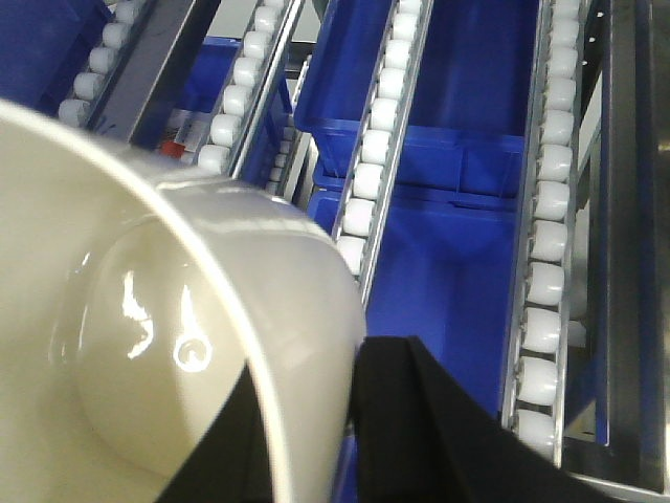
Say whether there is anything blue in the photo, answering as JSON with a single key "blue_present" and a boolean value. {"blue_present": true}
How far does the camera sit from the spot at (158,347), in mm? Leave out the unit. 169
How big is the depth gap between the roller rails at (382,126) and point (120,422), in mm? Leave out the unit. 305
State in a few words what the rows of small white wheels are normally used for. Letting bins or boxes roll along
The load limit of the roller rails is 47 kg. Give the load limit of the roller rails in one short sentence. The load limit of the roller rails is 47 kg.
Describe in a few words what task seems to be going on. Picking or placing items at a bin rack
